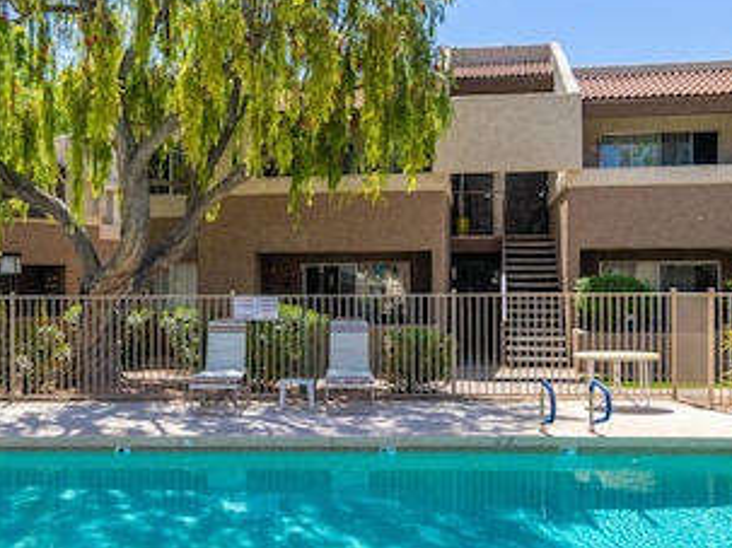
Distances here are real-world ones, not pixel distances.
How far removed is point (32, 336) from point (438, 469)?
7774 millimetres

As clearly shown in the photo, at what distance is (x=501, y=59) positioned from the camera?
1079 inches

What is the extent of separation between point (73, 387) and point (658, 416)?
9.64 metres

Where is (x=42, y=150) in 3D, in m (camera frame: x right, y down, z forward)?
(-5.51, -2.09, 13.94)

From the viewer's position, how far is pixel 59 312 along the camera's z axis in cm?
1640

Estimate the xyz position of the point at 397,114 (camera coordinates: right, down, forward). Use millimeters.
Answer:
(533, -2813, 14926)

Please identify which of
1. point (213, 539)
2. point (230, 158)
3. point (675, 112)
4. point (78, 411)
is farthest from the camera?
point (675, 112)

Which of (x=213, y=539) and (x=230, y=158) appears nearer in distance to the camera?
(x=213, y=539)

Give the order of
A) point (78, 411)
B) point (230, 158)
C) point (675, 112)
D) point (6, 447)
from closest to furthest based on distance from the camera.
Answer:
point (6, 447)
point (78, 411)
point (230, 158)
point (675, 112)

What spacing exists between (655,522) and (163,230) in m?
15.2

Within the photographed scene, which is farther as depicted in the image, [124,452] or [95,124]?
[95,124]

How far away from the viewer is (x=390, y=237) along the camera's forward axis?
20.2 m

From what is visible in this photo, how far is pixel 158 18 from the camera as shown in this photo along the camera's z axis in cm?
1398

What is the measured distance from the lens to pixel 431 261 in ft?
69.0

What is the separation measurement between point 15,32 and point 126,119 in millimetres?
2452

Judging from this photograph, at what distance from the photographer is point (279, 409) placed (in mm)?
13387

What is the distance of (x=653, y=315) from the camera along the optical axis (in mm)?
18511

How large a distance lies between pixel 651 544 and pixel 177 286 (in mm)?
15759

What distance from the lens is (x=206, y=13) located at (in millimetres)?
13011

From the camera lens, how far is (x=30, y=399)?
46.6ft

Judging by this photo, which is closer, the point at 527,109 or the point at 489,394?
the point at 489,394

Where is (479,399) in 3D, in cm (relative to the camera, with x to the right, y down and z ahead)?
(186, 207, 1467)

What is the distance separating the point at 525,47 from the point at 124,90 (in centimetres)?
1617
